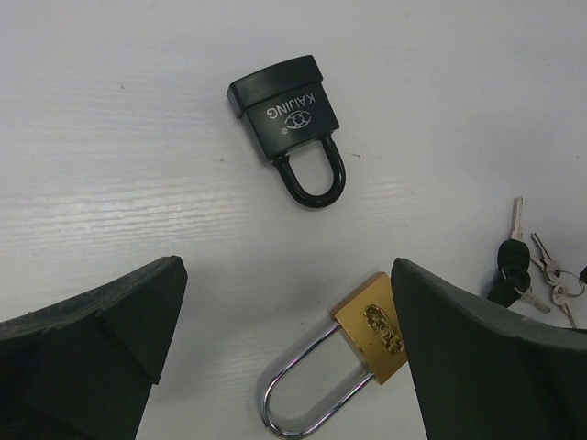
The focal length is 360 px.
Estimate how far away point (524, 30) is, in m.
0.306
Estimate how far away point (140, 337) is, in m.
0.111
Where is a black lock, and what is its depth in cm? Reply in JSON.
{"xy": [282, 100], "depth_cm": 20.6}
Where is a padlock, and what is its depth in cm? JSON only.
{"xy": [365, 316], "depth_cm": 22.3}
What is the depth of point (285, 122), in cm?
20.7
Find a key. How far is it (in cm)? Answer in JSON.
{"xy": [559, 298], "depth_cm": 29.1}
